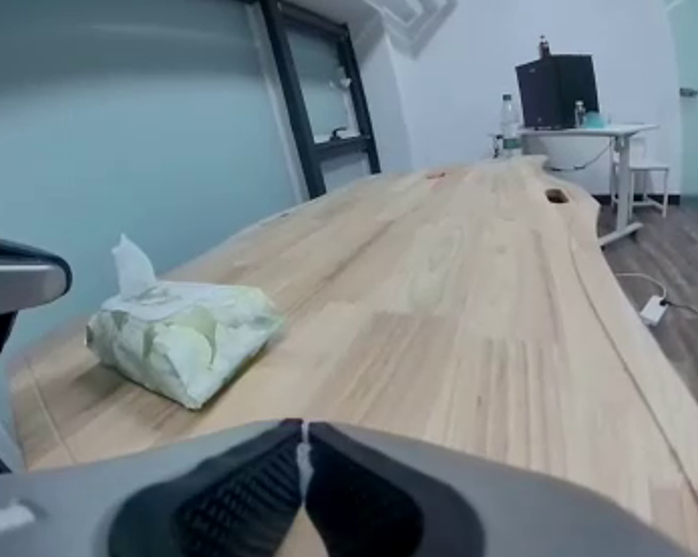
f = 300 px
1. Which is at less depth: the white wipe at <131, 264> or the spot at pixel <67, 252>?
white wipe at <131, 264>
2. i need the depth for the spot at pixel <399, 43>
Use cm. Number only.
219.6
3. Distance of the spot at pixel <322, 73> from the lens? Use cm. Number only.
174.5
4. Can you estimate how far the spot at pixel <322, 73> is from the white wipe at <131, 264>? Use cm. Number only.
201.5
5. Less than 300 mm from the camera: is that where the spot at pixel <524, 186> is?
no
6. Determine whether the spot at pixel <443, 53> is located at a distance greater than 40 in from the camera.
yes
